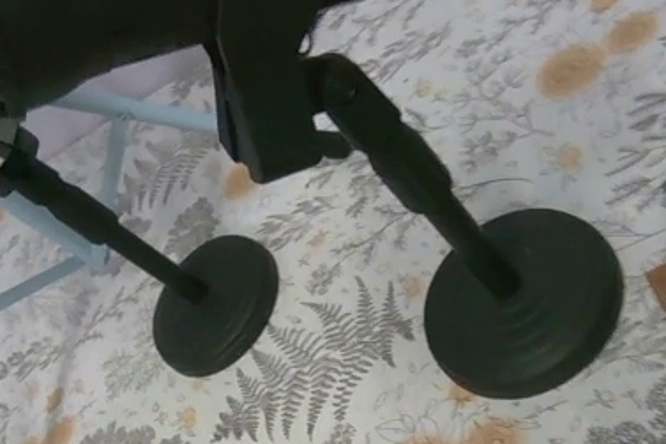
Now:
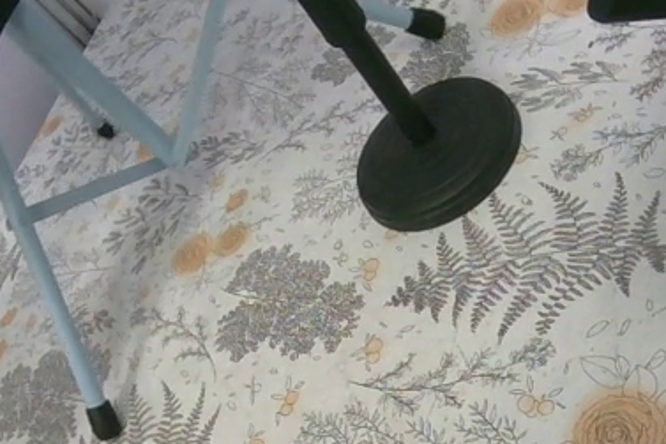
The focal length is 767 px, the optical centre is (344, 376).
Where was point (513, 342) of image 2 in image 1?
[321, 435]
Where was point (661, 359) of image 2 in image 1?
[434, 406]
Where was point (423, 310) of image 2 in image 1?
[242, 436]
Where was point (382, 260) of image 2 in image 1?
[196, 407]
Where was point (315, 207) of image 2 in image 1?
[126, 383]
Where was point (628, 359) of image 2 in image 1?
[410, 416]
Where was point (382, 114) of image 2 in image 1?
[160, 287]
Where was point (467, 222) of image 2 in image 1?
[255, 352]
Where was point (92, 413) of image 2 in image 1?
out of view
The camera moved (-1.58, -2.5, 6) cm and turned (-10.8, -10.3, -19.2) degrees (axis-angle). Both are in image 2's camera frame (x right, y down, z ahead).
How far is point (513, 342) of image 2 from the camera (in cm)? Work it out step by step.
Match in image 1: (321, 435)
Lens distortion: small
With the camera's turn undone = (321, 435) rotated by (10.8, 10.3, 19.2) degrees = (464, 304)
Parallax in x = 464 - 513 = -49 px
Pixels from centre = 464 - 344 = 120 px
Depth = (focal length * move right - pixels from centre * move ahead) / parallax = (767 * (-1.58) - 120 * 6) / (-49) = (-1211.86 - 720) / (-49) = -1931.86 / (-49) = 39.4 cm
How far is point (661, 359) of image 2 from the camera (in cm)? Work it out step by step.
Match in image 1: (434, 406)
Lens distortion: small
With the camera's turn undone = (434, 406) rotated by (10.8, 10.3, 19.2) degrees = (586, 314)
Parallax in x = 586 - 661 = -75 px
Pixels from centre = 586 - 344 = 242 px
Depth = (focal length * move right - pixels from centre * move ahead) / parallax = (767 * (-1.58) - 242 * 6) / (-75) = (-1211.86 - 1452) / (-75) = -2663.86 / (-75) = 35.5 cm
